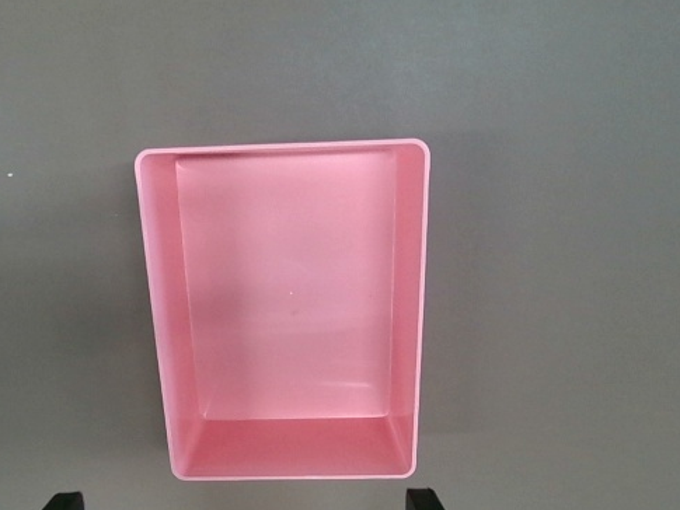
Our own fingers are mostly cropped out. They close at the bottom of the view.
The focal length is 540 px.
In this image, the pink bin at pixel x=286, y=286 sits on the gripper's right.
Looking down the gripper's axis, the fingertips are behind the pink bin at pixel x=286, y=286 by 41.9 centimetres.
